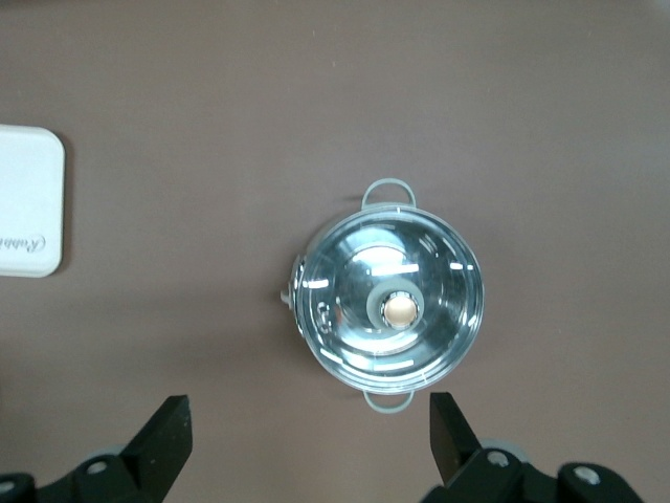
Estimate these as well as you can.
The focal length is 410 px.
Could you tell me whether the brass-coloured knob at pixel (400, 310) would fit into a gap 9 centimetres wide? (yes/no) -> Yes
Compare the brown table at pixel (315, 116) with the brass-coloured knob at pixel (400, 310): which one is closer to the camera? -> brass-coloured knob
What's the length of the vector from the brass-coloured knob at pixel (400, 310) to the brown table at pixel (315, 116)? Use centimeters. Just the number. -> 33.3
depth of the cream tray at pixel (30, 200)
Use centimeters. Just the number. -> 60.1
